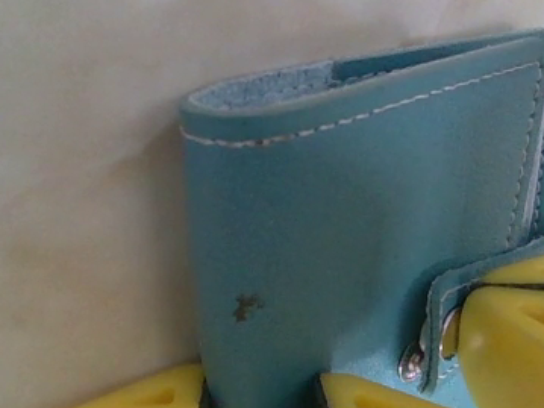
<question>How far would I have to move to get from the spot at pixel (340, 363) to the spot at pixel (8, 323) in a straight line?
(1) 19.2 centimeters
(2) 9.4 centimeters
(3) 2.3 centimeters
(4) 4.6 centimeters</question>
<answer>(4) 4.6 centimeters</answer>
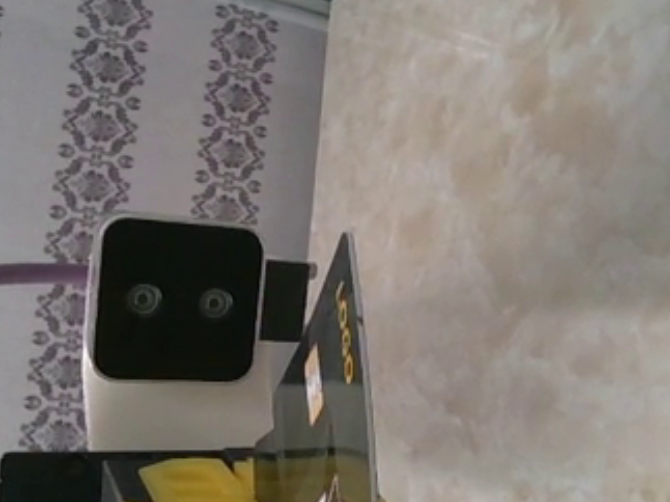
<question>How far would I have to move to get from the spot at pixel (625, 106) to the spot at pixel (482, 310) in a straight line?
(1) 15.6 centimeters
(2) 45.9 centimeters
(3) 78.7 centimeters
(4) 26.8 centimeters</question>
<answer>(1) 15.6 centimeters</answer>
